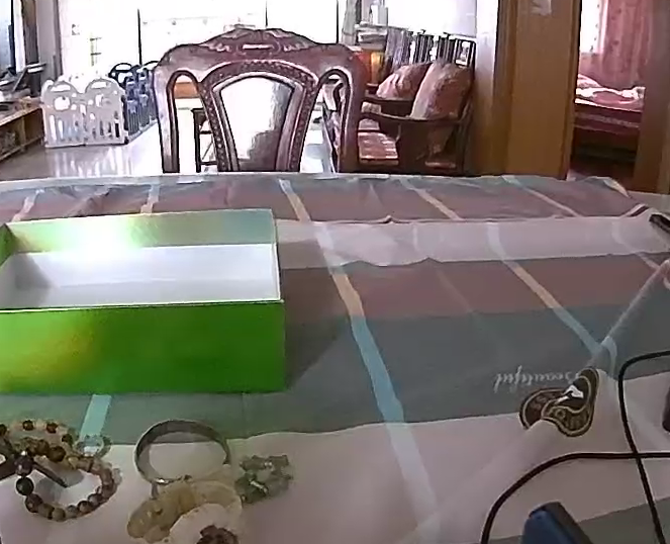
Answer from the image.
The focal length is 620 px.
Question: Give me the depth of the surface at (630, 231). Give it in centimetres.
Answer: 80.3 centimetres.

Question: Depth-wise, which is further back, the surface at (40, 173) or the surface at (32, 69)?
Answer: The surface at (32, 69).

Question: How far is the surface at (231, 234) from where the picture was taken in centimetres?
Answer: 60.4 centimetres.

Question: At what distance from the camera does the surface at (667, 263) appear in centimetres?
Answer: 70.7 centimetres.

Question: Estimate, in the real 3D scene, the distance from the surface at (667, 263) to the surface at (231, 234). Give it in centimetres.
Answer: 53.1 centimetres.

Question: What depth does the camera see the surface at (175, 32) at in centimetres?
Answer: 573.6 centimetres.

